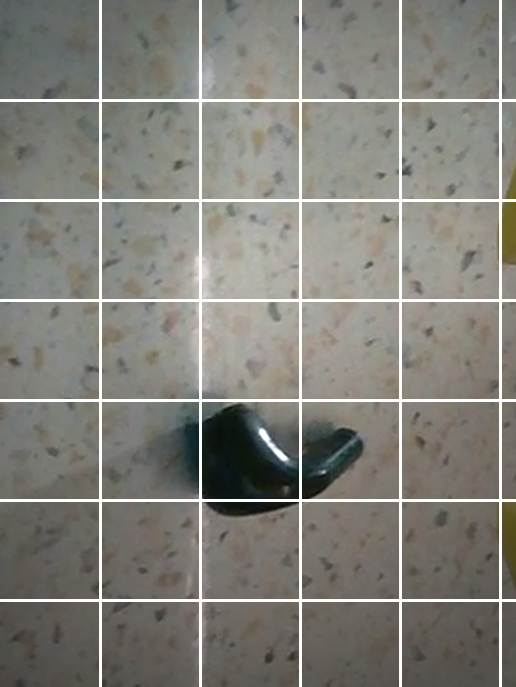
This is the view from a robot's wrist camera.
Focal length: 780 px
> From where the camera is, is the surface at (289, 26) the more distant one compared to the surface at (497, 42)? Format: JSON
{"result": false}
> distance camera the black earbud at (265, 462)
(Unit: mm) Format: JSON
{"result_mm": 112}
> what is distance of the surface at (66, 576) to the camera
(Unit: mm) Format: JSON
{"result_mm": 109}
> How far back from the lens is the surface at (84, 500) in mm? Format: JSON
{"result_mm": 109}
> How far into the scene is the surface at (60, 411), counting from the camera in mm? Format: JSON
{"result_mm": 106}
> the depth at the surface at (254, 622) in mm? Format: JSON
{"result_mm": 129}
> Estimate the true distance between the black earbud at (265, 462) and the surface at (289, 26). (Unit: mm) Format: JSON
{"result_mm": 64}
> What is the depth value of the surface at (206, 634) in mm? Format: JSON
{"result_mm": 124}
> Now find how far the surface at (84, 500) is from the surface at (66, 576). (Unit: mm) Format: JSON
{"result_mm": 11}
